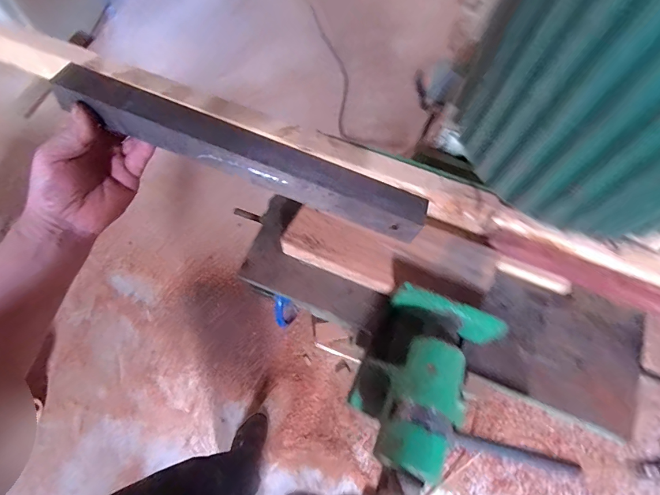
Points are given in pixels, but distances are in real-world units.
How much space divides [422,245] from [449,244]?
3.5cm

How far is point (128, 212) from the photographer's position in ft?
4.60

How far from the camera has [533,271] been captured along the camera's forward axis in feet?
1.74

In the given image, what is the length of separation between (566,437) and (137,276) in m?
1.54

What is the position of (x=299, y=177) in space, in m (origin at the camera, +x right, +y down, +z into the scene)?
(-0.026, -0.058, 0.313)

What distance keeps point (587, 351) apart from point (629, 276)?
108 millimetres

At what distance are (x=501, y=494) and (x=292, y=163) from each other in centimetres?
130.6

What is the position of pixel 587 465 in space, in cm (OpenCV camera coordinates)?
(78.1, 66.4, 122.5)

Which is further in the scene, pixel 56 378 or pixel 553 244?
pixel 56 378

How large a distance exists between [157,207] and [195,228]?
0.17 m

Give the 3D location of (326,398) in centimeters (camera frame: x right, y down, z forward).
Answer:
(-1.7, 49.2, 125.6)

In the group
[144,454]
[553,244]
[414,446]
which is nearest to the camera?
[414,446]

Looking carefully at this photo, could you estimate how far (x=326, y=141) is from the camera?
0.52 metres

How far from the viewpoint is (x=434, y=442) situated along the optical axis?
371mm

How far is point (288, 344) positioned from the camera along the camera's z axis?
133.3cm

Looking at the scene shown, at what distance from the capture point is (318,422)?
122.8 centimetres

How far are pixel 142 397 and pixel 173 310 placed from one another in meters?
0.30

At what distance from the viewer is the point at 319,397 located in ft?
4.12

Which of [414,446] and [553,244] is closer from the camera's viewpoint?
[414,446]

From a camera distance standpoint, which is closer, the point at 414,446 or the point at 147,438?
the point at 414,446

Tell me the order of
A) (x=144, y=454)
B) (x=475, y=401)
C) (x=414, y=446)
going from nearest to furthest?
(x=414, y=446), (x=144, y=454), (x=475, y=401)

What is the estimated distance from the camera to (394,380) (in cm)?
42.9

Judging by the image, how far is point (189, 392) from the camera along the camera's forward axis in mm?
1251
